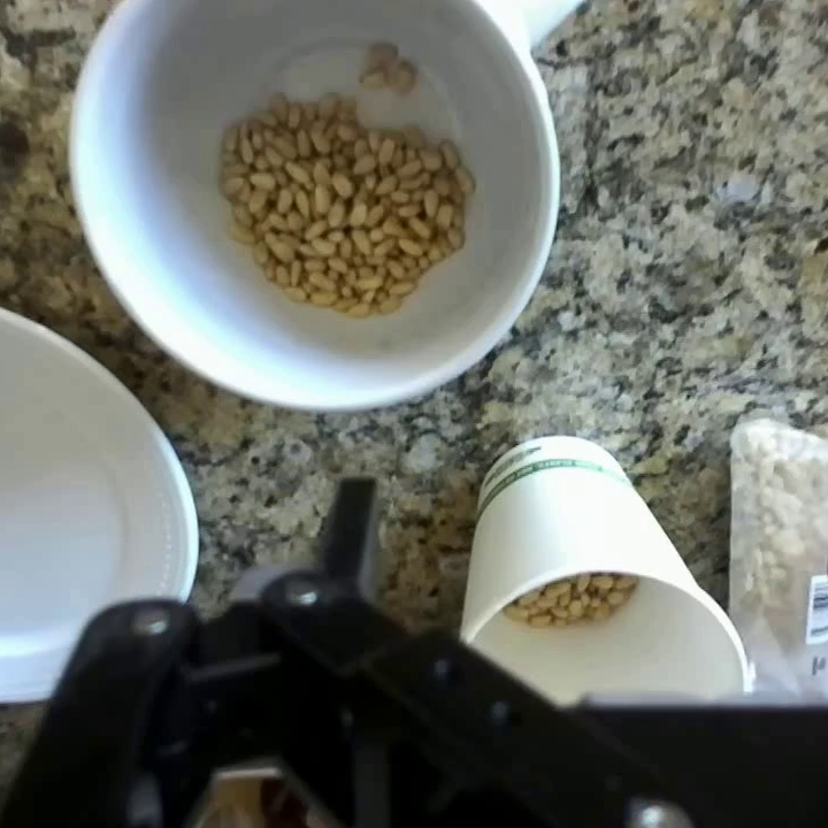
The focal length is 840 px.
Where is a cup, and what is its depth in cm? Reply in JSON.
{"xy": [190, 61], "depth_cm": 23.6}
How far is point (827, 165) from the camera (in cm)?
29.3
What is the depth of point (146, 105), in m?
0.223
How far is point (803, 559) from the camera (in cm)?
33.2
